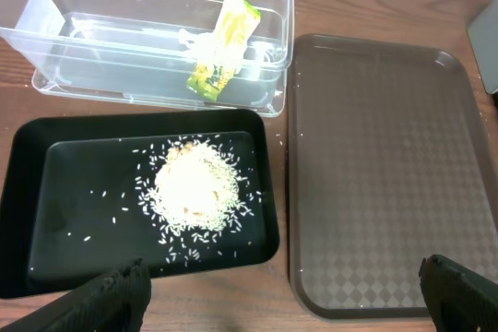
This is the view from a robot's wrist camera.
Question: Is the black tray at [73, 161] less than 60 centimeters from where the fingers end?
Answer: Yes.

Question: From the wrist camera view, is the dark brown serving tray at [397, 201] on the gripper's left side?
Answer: No.

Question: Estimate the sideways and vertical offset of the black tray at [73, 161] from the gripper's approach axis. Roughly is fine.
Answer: Left by 25 centimeters, down by 8 centimeters.

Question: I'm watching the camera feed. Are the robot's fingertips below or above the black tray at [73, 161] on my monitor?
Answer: Below.

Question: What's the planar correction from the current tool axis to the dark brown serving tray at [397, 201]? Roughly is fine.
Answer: Right by 15 centimeters, down by 14 centimeters.

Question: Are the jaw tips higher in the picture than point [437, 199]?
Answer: No.

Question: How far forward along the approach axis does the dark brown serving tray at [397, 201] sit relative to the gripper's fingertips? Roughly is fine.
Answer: 27 centimeters.

